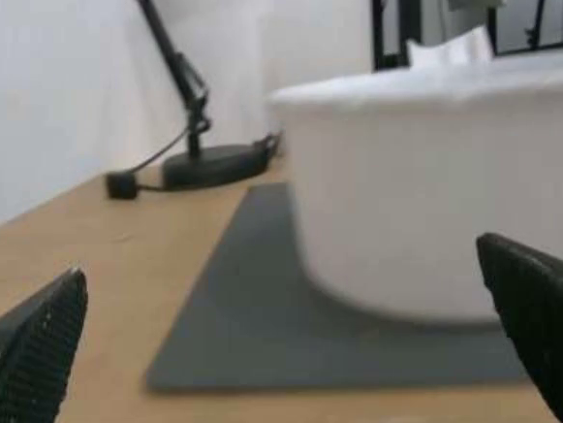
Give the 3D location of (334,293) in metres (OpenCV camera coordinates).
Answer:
(0.031, 0.037, 0.284)

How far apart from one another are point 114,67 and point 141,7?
126 mm

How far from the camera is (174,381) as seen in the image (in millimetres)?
225

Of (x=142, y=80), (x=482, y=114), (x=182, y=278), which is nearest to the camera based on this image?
(x=482, y=114)

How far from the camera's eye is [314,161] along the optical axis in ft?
0.857

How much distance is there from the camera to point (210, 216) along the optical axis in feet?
1.617

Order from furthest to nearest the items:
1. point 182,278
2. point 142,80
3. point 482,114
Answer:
point 142,80 > point 182,278 > point 482,114

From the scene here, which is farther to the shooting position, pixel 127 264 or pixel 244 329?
pixel 127 264

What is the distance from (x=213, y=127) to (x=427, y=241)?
64.8 centimetres

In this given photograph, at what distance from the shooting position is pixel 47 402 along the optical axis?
0.287ft

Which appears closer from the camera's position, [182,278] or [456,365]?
[456,365]

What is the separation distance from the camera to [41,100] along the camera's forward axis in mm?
848

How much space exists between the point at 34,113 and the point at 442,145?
0.840 meters

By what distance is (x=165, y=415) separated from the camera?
20.7 centimetres

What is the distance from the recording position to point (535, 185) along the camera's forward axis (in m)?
0.223

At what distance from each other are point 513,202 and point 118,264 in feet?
1.006

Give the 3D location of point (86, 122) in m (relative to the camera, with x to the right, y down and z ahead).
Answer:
(-0.363, -0.124, 0.853)

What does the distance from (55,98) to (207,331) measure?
723 millimetres

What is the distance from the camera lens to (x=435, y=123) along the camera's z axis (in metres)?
0.215

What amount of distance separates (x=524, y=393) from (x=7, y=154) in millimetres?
931

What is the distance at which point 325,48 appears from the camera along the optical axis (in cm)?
80.4

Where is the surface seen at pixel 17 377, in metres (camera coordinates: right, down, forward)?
(-0.045, 0.021, 0.076)

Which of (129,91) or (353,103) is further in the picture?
(129,91)
